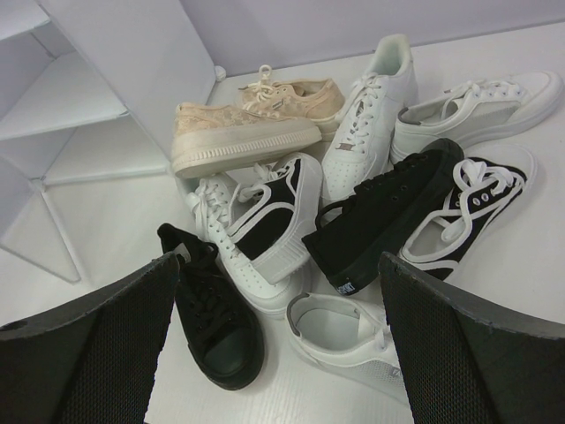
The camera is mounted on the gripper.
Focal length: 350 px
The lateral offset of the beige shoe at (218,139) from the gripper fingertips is 0.07 m to the left.
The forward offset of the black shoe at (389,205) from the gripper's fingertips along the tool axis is 0.16 m.
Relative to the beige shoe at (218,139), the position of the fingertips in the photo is lower.
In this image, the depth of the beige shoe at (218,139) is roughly 0.42 m.
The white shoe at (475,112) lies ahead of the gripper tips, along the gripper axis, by 0.30 m.
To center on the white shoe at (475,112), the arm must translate right.
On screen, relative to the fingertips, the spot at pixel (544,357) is lower.
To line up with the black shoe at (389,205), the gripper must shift right.
